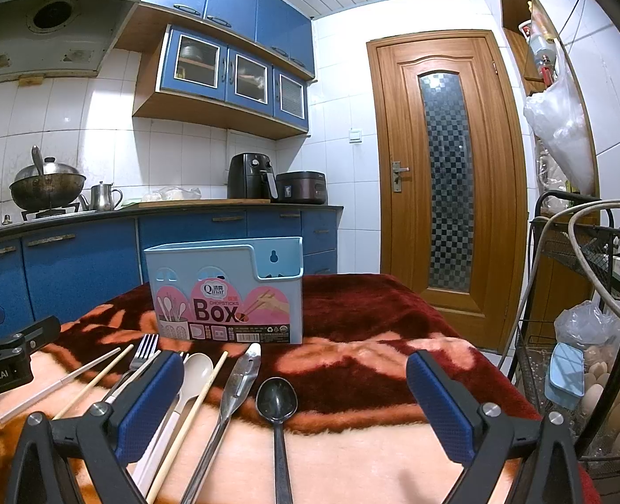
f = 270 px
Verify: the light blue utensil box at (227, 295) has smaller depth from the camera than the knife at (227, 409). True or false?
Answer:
false
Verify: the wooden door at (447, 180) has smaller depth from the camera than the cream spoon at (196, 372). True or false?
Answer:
false
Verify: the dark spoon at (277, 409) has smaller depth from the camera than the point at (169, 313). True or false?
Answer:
true
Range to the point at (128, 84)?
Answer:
38.0in
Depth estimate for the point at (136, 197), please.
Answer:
43.9in
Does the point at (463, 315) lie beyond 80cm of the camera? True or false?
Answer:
true
